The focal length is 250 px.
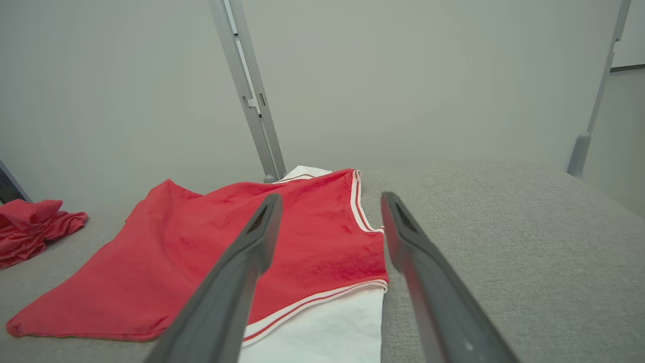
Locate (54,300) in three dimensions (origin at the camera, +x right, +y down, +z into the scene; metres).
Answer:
(-0.322, 0.144, 0.280)

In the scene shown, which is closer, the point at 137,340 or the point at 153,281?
the point at 137,340

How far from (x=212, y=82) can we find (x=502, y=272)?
0.79m

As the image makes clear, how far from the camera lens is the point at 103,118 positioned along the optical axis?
31.10 inches

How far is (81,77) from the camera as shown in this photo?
730 millimetres

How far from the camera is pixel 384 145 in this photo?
0.78 m

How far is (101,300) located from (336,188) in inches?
12.83

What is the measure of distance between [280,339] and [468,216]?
256 millimetres

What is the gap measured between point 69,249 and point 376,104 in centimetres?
75.0

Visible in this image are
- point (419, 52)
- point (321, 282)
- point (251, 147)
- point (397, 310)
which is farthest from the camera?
point (251, 147)

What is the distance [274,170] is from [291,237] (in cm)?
55.9

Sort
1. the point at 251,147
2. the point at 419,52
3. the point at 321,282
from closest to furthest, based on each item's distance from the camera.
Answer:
the point at 321,282, the point at 419,52, the point at 251,147

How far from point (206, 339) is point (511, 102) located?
35.32 inches

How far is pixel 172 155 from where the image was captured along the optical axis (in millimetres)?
838

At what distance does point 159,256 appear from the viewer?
0.29 metres

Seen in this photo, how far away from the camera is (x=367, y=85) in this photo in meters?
0.70

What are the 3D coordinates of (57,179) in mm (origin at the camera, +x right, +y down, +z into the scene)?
(-1012, -6, 907)

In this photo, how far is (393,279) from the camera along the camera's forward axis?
24.8cm

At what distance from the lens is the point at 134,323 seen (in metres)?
0.23

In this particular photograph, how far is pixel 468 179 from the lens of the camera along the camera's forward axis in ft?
1.28

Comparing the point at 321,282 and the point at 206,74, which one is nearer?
the point at 321,282

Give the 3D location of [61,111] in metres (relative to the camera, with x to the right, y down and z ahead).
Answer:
(-0.863, -0.231, 0.783)
